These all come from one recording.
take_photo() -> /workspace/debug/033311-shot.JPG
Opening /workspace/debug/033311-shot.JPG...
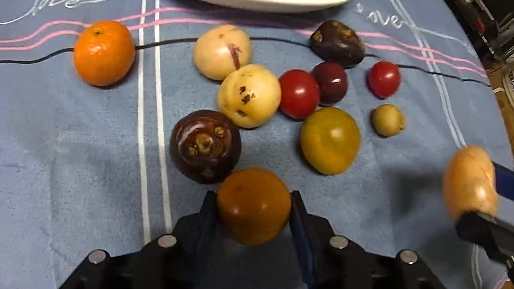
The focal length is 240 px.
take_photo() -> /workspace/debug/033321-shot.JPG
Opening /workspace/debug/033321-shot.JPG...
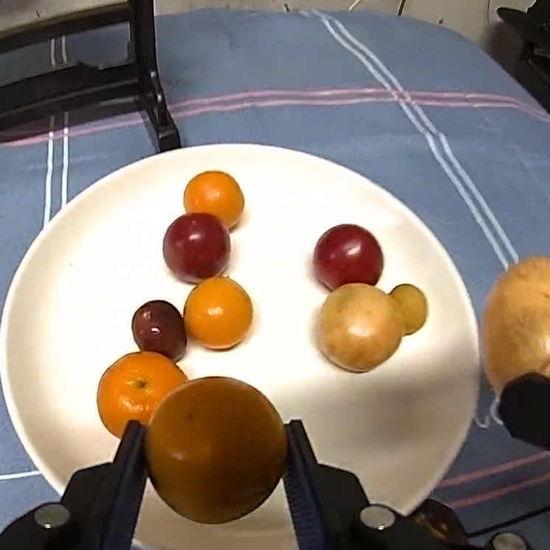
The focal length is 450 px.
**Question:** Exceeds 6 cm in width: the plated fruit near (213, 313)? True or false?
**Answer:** false

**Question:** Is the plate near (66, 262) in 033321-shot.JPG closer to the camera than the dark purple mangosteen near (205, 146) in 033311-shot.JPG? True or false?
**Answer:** false

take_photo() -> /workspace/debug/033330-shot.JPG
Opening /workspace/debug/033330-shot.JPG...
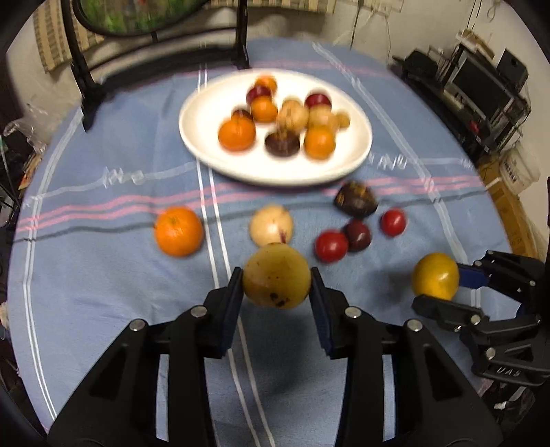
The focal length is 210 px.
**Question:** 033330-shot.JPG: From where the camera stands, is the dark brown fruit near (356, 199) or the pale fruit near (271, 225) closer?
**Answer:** pale fruit

